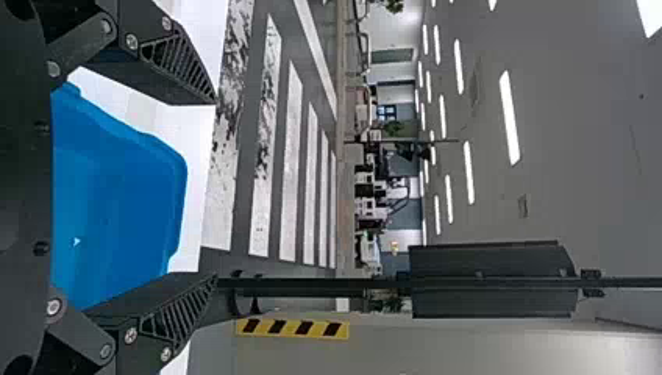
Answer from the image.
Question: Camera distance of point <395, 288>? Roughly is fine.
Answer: Roughly 1.5 m.

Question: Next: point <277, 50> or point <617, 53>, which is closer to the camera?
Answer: Point <617, 53> is closer.

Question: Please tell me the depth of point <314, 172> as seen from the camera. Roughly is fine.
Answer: Point <314, 172> sits about 4.9 m away.

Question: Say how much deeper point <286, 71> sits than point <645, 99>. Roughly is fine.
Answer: Close to 1.6 m.

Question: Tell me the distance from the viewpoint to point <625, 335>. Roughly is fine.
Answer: That's 1.9 m.

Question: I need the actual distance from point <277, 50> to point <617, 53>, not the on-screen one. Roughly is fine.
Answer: Around 2.9 m.

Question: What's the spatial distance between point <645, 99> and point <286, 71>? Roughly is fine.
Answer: roughly 3.1 m

